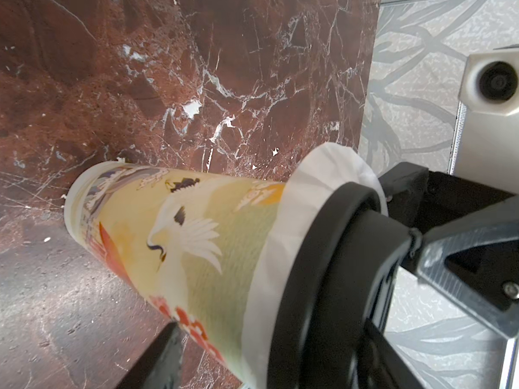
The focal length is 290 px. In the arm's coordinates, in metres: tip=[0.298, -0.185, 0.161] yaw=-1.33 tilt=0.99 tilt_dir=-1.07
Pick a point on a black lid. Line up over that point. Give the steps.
Black lid: at (333, 295)
Spot straight below the gripper: (100, 246)
Offset right in the picture ~ 0.001 m
Offset up in the picture ~ 0.022 m (measured parallel to the ground, though from here the point appears below the landing spot)
Picture right, in the arm's axes = (cos(yaw), sin(yaw)) = (cos(-1.33), sin(-1.33)) = (0.238, -0.971)
Picture up, in the arm's axes = (-sin(yaw), cos(yaw)) = (0.971, 0.238)
Move = offset right * picture right + offset up * picture up = 0.001 * (0.238, -0.971) + 0.022 * (0.971, 0.238) = (0.022, 0.004) m
Target = tip + move = (0.298, -0.185) + (0.022, 0.004) = (0.320, -0.181) m
Length of the move = sqrt(0.022**2 + 0.004**2) = 0.022 m
Lined up already (within 0.02 m)? 0.022 >= 0.02, so no
